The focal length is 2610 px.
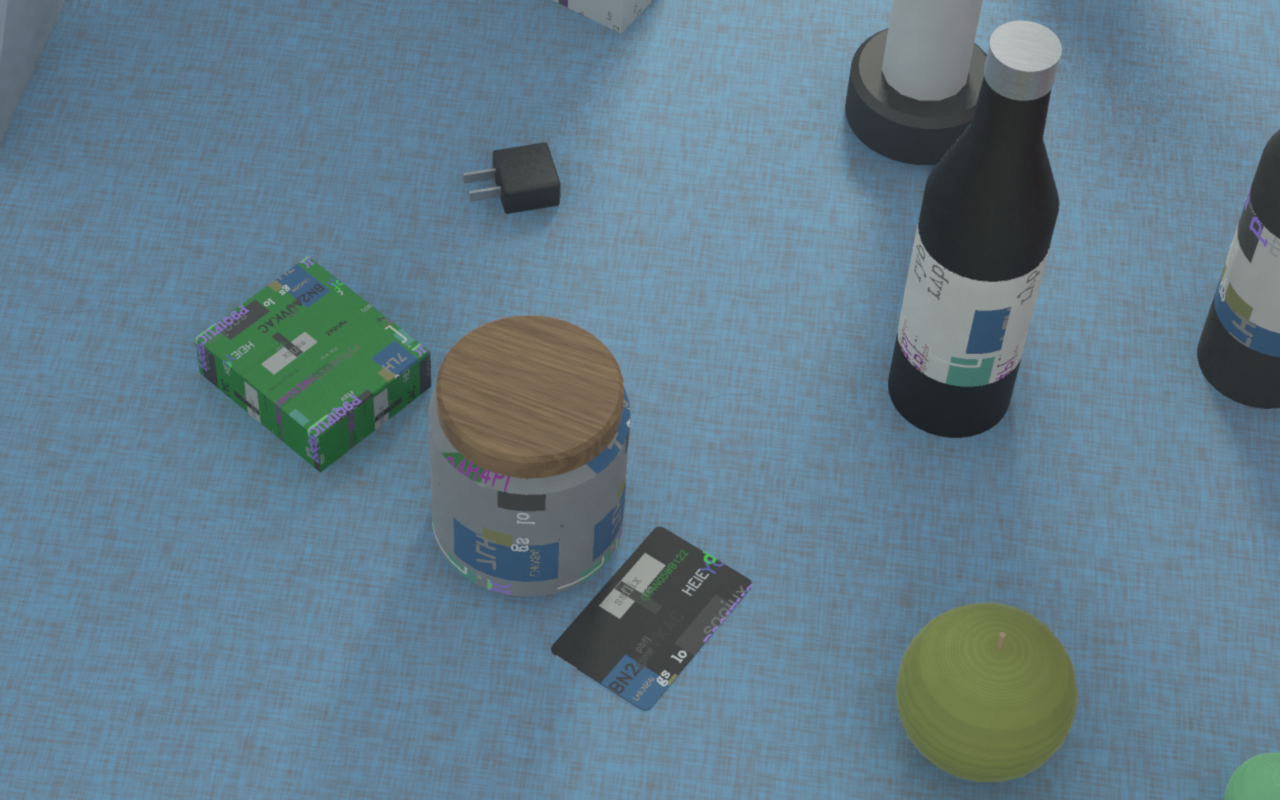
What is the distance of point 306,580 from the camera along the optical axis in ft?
3.88

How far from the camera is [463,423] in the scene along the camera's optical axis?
3.647ft

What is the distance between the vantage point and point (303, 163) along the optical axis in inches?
52.79

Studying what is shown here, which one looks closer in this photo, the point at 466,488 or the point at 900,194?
the point at 466,488

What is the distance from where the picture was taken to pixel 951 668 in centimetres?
109.2

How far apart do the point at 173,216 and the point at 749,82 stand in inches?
12.30

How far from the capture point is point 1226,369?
126.2 centimetres

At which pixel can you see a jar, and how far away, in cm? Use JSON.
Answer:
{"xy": [528, 455], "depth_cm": 110.3}

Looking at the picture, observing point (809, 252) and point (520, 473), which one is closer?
point (520, 473)

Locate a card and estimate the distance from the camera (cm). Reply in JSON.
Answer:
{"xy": [651, 618], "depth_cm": 117.8}

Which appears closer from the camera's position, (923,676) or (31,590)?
(923,676)

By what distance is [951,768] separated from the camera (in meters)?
1.11

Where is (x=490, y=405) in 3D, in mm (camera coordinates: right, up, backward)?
(-64, -2, -1118)

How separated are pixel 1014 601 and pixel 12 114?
57.1 centimetres

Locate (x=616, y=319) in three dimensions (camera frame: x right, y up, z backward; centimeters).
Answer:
(-1.2, 4.0, -128.6)

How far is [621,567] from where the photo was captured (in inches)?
47.04

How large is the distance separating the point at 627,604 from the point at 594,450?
9.9cm

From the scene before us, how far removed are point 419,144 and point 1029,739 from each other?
47.0cm

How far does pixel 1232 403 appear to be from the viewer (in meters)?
1.27
